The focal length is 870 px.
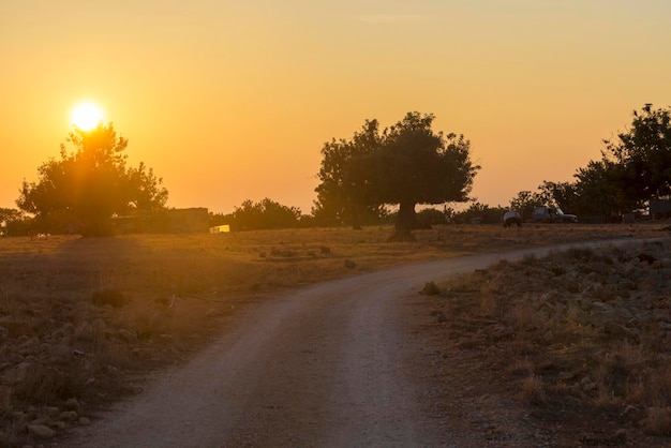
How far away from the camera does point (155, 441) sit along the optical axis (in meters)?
10.1

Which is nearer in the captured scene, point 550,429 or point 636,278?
point 550,429

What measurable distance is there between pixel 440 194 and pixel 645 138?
13934mm

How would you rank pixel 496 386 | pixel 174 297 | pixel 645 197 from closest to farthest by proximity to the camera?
pixel 496 386 < pixel 174 297 < pixel 645 197

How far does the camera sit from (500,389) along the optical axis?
12805 millimetres

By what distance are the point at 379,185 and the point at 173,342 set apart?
43.4 m

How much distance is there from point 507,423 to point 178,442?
399 cm

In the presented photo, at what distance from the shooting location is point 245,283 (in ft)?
107

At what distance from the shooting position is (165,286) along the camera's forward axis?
31.4 metres

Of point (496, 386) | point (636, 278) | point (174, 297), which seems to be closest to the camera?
point (496, 386)

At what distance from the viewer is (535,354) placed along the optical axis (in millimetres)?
15633

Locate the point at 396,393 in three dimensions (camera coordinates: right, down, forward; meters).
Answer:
(0.87, 2.45, 12.54)

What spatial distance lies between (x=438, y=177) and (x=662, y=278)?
24.7 metres

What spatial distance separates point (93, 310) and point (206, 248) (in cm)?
3301

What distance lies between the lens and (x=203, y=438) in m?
10.2

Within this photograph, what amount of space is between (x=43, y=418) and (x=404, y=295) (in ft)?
56.1

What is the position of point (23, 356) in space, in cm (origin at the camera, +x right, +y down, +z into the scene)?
(-561, 238, 1561)

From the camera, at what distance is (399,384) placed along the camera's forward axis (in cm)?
1329

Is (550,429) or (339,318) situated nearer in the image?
(550,429)

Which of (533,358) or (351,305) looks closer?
(533,358)

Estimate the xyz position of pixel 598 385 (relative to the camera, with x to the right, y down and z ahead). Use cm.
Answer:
(375, 230, 1239)

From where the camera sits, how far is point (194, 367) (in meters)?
15.4

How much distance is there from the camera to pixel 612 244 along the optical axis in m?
47.2
